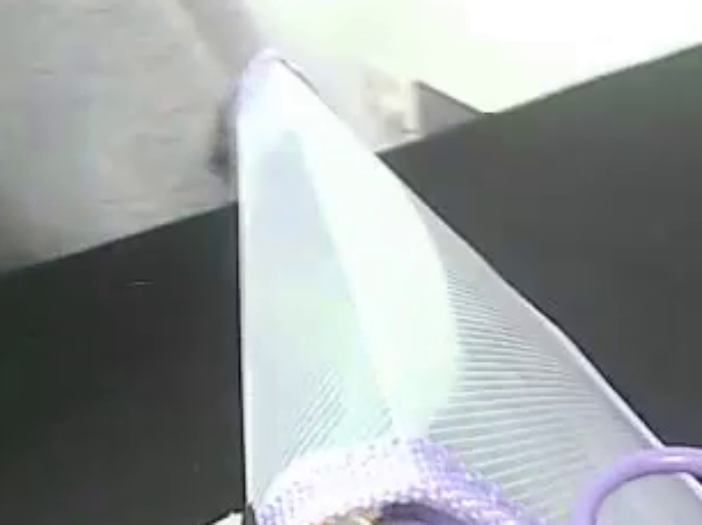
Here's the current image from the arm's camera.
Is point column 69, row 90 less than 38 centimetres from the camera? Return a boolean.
False
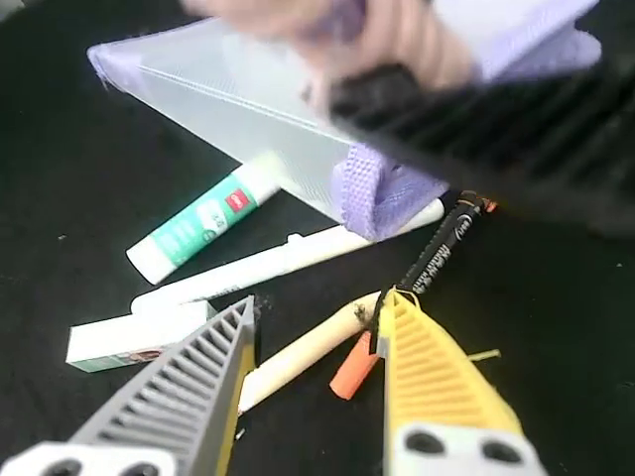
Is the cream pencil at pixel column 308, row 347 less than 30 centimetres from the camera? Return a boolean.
True
